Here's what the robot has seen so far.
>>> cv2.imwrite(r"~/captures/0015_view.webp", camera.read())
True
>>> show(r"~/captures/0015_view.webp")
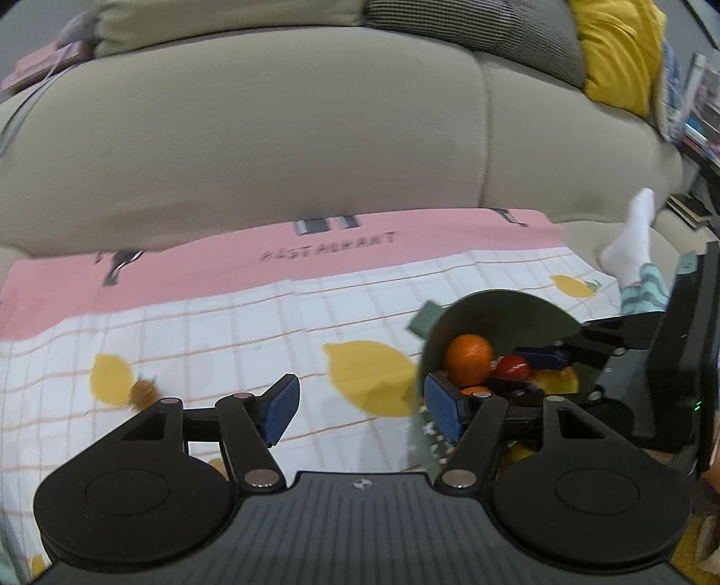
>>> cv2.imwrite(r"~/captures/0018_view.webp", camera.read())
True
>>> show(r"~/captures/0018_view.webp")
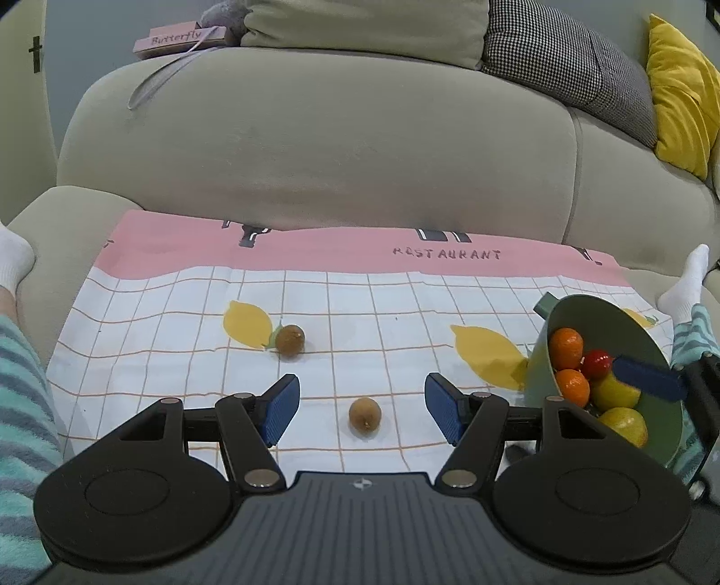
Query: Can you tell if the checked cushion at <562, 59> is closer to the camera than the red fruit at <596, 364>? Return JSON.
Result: {"value": false}
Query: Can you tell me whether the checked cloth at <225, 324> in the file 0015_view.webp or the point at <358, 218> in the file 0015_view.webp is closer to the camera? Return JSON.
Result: {"value": "checked cloth at <225, 324> in the file 0015_view.webp"}
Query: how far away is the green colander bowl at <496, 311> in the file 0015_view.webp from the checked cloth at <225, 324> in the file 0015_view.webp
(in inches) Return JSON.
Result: {"value_in": 9.7}
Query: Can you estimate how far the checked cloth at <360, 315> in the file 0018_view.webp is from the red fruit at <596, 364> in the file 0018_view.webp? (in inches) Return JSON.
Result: {"value_in": 9.9}
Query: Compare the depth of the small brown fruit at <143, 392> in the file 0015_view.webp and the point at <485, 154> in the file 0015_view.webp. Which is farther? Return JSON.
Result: {"value": "point at <485, 154> in the file 0015_view.webp"}
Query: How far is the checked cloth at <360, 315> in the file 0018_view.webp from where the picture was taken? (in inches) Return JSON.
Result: {"value_in": 13.6}
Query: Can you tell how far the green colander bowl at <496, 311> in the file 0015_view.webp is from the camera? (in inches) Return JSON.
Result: {"value_in": 10.6}
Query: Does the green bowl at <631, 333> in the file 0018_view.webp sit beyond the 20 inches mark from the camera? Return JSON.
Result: {"value": false}
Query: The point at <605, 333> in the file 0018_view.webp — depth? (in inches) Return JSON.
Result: {"value_in": 11.9}
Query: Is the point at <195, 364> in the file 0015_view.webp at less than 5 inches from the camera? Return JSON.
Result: {"value": false}
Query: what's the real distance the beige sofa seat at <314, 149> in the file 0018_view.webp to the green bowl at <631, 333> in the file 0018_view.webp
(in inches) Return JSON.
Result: {"value_in": 18.7}
